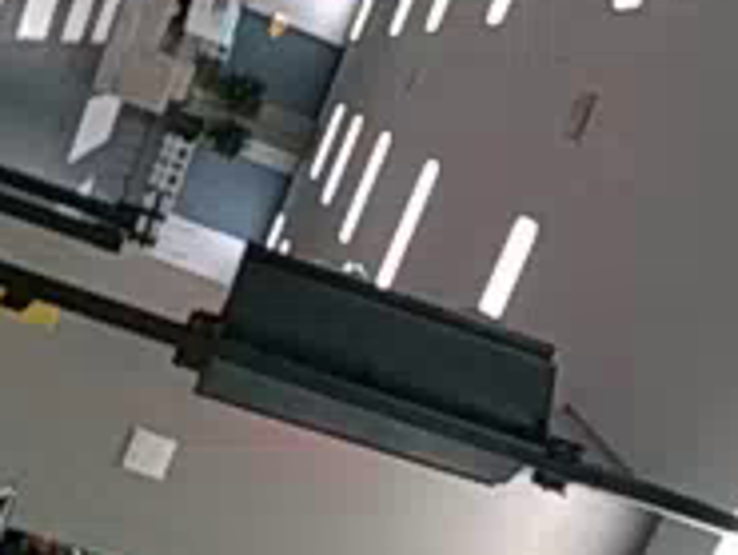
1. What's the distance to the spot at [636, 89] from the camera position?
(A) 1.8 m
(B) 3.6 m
B
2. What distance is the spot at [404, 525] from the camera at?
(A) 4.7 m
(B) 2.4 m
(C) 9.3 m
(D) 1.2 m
B
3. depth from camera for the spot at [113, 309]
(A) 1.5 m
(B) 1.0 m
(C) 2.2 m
A
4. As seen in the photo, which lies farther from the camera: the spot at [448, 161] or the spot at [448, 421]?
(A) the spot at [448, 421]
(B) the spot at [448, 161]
B
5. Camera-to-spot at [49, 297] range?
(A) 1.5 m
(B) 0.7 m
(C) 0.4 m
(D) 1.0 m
A
